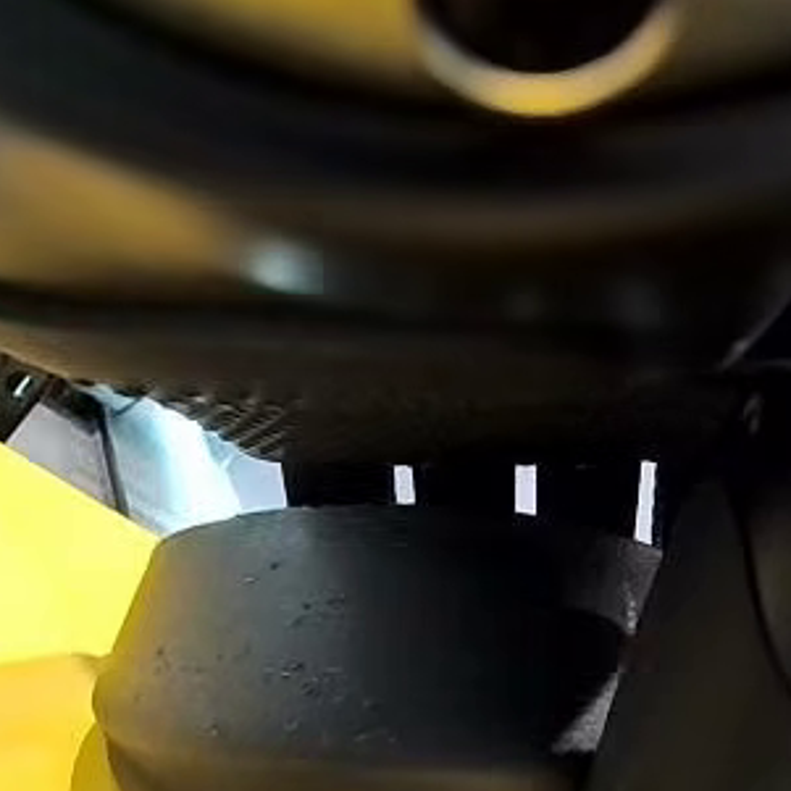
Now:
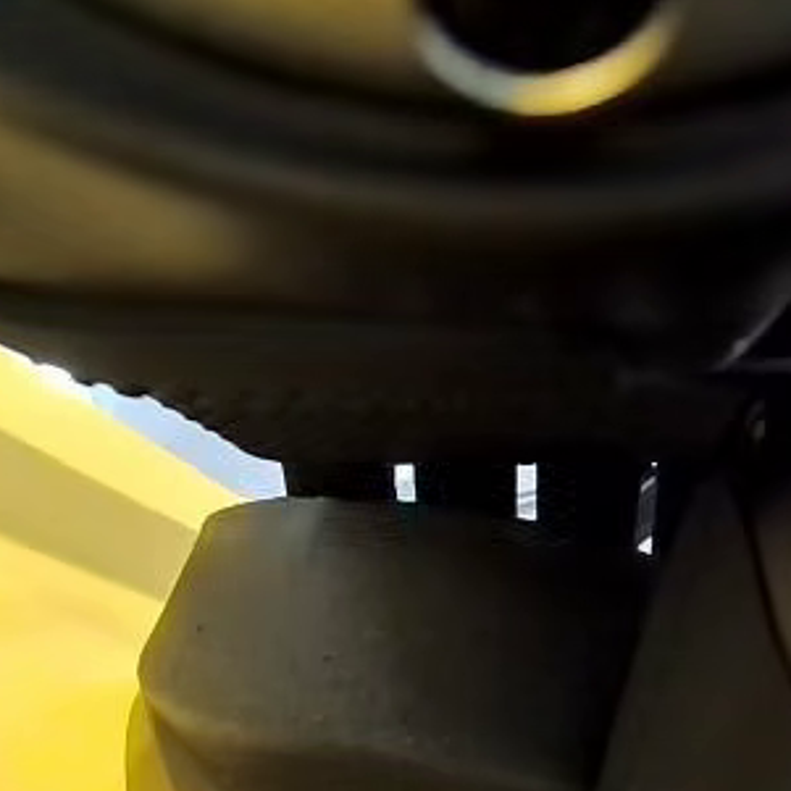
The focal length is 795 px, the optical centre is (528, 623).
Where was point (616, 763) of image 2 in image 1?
on the gripper
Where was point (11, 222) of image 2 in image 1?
on the gripper
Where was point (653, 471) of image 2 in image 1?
on the gripper
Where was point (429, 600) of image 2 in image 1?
moved
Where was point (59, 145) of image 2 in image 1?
on the gripper
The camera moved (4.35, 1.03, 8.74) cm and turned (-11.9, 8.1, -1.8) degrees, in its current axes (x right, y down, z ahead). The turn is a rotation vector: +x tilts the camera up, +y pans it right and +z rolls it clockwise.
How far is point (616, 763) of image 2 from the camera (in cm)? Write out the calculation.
Same point in image 1: it moves with the camera, so can't triangulate
Depth ≈ 8.1 cm
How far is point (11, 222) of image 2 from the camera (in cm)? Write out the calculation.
Same point in image 1: it moves with the camera, so can't triangulate
Depth ≈ 5.1 cm
